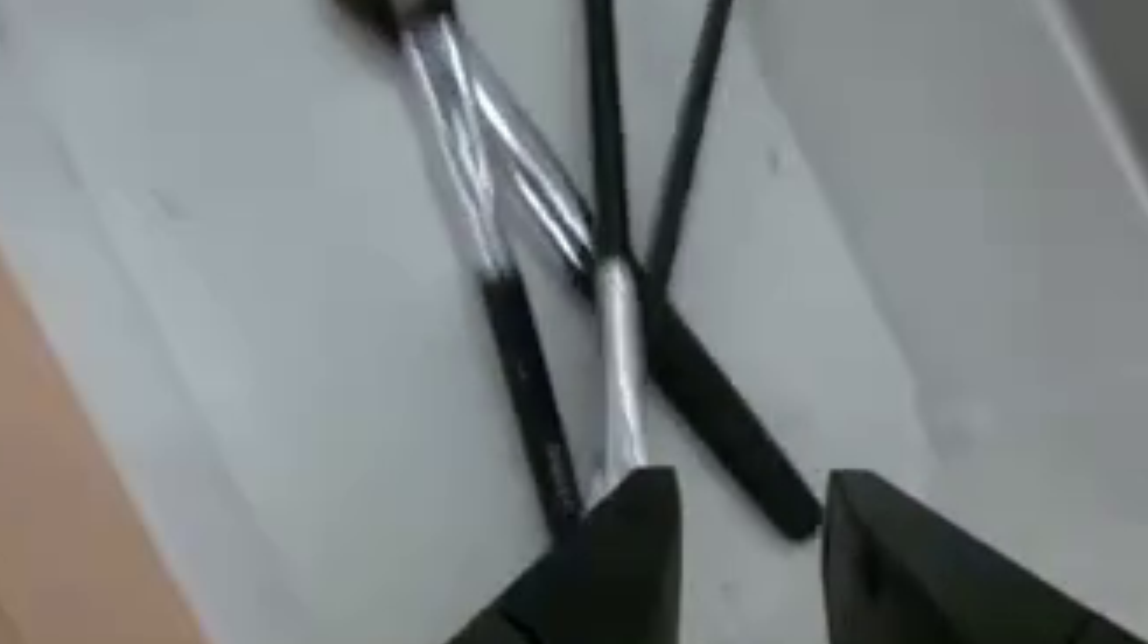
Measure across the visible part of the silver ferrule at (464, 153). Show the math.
Physical size ≈ 4.5 cm
Endpoints: (427, 22), (500, 274)
Apparent size = √((500 - 427)² + (274 - 22)²) = 262 px
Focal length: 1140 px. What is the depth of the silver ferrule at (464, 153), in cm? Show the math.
Depth = focal length · physical size / apparent size = 1140 · 4.5 / 262 = 19.6 cm
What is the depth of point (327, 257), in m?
0.20
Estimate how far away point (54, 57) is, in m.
0.20
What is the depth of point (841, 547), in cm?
9.7
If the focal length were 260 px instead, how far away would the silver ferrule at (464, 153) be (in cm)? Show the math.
Depth = focal length · physical size / apparent size = 260 · 4.5 / 262 = 4.5 cm
